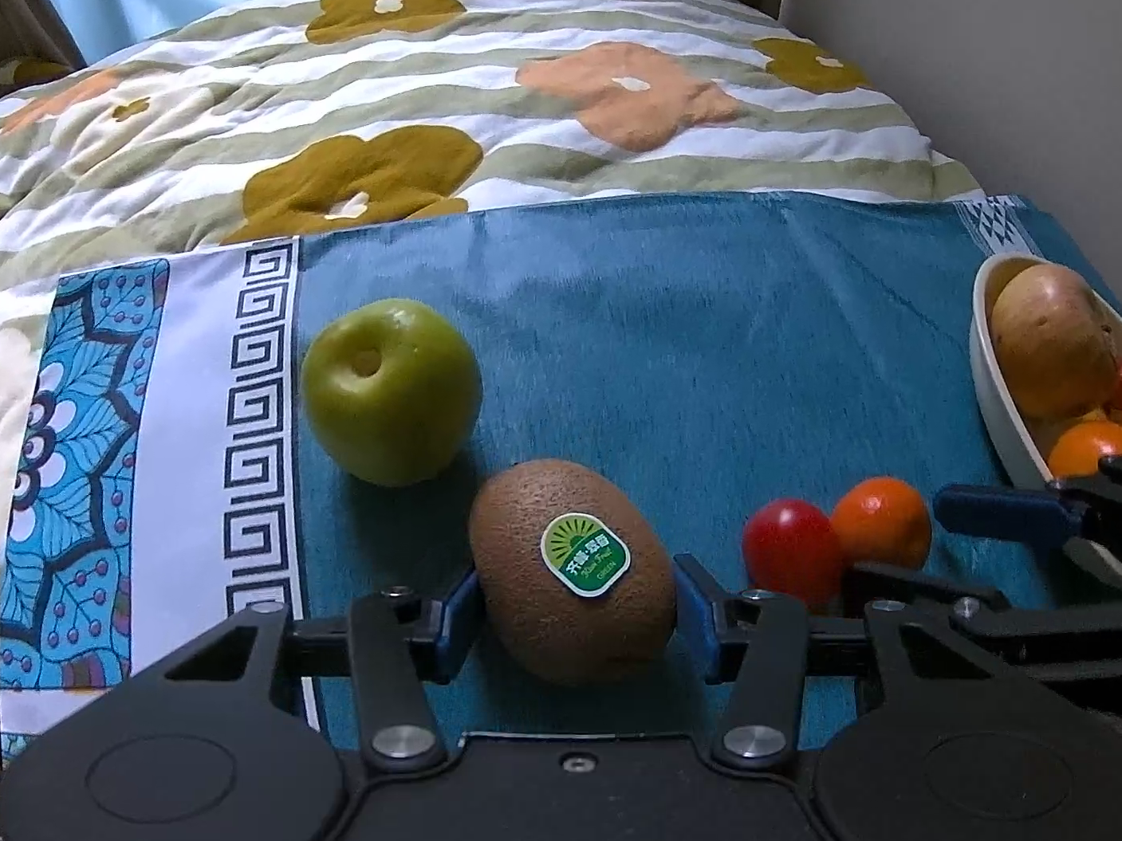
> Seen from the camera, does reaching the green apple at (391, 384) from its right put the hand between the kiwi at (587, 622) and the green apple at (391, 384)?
yes
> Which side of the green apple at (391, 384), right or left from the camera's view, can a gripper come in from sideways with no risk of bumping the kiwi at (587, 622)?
left
